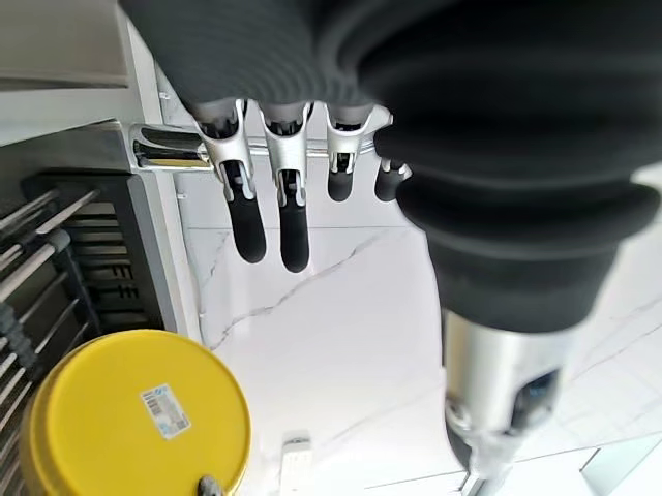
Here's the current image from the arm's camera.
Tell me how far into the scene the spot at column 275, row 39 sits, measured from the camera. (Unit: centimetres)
6.2 cm

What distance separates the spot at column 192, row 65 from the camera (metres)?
0.075 m

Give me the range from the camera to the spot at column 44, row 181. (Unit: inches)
11.3 in

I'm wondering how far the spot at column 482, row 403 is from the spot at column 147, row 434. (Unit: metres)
0.273 m

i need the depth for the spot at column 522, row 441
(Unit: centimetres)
7.8 cm

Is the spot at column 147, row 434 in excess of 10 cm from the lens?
yes

